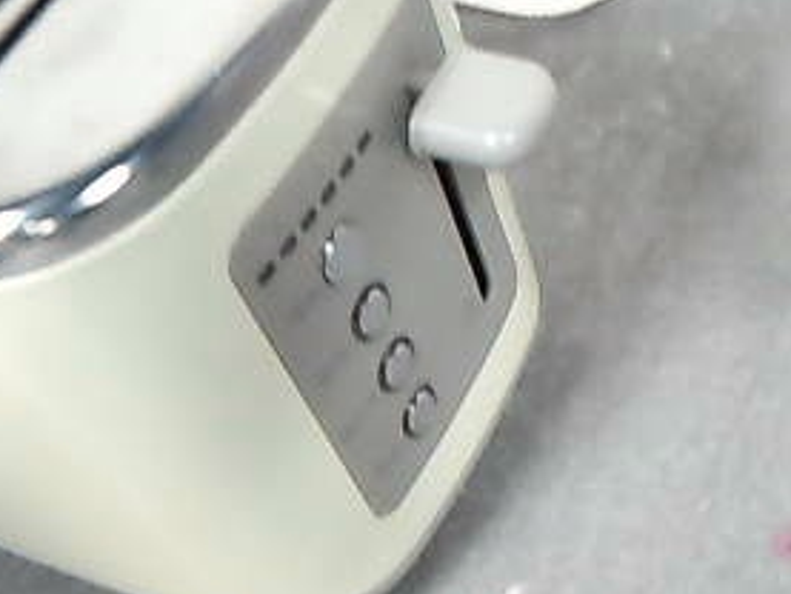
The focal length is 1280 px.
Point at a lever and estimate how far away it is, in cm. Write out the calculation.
Position in the image: (478, 107)
Endpoints: (424, 94), (542, 125)
Size in pixels = sqrt((542 - 424)^2 + (125 - 94)^2) = 122 px
Real size: about 2.8 cm
Depth = focal length * real size / size in pixels = 1280 * 2.8 / 122 = 29.4 cm
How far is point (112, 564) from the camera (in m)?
0.341
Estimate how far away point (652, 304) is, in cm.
41.0
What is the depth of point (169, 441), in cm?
27.1
